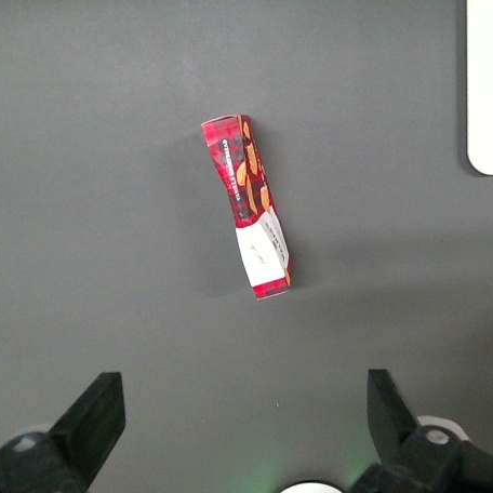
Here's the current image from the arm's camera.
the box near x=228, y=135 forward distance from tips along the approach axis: 32.5cm.
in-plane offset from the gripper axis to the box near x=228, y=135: 3.5cm left, then 11.5cm up.
